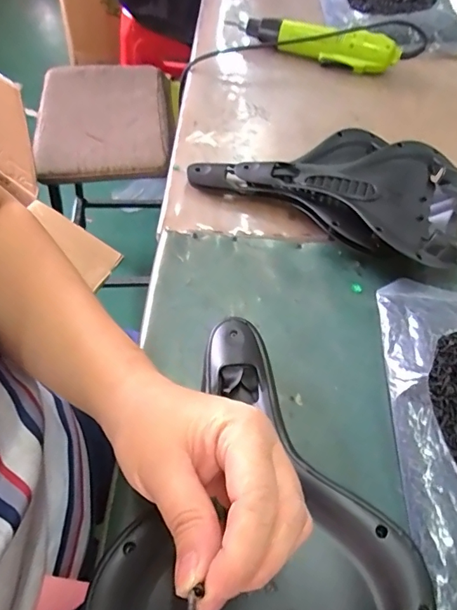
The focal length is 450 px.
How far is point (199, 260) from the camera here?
1.494ft

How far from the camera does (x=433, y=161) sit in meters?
0.51

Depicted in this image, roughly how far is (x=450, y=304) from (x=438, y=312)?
0.077 feet

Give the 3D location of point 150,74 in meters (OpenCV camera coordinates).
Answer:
(-0.164, -0.487, 0.952)

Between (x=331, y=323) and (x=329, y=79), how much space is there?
16.88 inches

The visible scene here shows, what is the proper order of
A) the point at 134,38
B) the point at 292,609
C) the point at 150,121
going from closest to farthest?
the point at 292,609 → the point at 150,121 → the point at 134,38

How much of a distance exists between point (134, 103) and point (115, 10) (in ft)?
3.14

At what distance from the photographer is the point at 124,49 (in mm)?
1259

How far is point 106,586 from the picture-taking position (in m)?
0.25

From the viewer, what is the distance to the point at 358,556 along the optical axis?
0.875 feet

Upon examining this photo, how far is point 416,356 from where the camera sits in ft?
1.26

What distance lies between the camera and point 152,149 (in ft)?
2.74

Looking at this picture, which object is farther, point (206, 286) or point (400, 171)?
point (400, 171)

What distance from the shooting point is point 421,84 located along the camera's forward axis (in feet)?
2.24

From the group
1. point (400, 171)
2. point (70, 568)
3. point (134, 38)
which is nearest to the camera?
point (70, 568)

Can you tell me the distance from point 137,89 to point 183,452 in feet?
2.95

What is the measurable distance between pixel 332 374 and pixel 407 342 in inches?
2.82

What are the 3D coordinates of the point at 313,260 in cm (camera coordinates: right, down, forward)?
(8.8, -4.6, 46.3)

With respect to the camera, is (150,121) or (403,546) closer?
(403,546)

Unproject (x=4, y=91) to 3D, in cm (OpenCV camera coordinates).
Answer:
(-34.0, -32.3, 68.3)

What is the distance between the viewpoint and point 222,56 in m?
0.66

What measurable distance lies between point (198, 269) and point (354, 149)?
0.806 feet

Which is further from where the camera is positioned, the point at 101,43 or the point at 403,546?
the point at 101,43
